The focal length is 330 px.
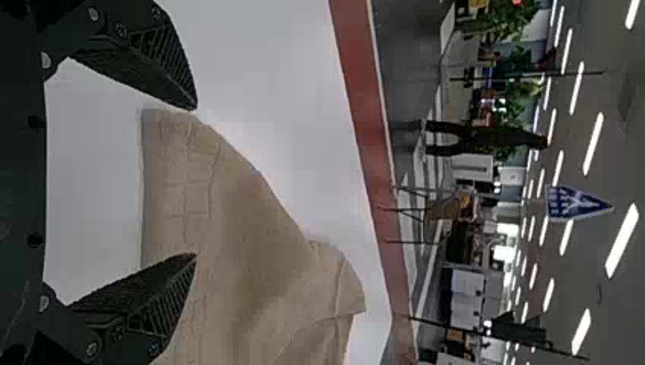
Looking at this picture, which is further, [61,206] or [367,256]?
[367,256]

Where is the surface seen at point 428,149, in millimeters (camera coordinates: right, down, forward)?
(1849, -549, 5769)

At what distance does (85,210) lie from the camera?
29.0 centimetres

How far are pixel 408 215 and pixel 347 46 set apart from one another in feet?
9.104

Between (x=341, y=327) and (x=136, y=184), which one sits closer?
(x=136, y=184)

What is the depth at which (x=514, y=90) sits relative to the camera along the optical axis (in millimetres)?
10805

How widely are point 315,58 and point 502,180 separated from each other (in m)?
11.042

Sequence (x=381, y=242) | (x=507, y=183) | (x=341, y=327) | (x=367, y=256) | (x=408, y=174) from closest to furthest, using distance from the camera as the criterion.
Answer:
(x=341, y=327) → (x=367, y=256) → (x=381, y=242) → (x=408, y=174) → (x=507, y=183)

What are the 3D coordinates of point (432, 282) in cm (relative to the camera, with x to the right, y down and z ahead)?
(257.3, 236.2, 767.4)

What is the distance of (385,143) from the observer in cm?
359.9

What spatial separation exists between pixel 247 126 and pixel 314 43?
0.601ft

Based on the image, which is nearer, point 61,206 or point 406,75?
point 61,206

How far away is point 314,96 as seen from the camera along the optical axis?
20.88 inches

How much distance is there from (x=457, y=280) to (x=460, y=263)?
118.2 cm

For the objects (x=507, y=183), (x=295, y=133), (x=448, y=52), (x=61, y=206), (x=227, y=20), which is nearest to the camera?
(x=61, y=206)

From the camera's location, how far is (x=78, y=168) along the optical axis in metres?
0.283

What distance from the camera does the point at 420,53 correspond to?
479.8 cm

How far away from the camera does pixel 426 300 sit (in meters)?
7.087

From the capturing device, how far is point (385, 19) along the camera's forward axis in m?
3.279

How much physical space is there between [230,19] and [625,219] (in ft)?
18.610

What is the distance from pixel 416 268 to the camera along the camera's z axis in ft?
18.592

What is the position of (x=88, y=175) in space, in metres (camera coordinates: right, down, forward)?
(-0.207, -0.005, 0.290)

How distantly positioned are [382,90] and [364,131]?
0.657m
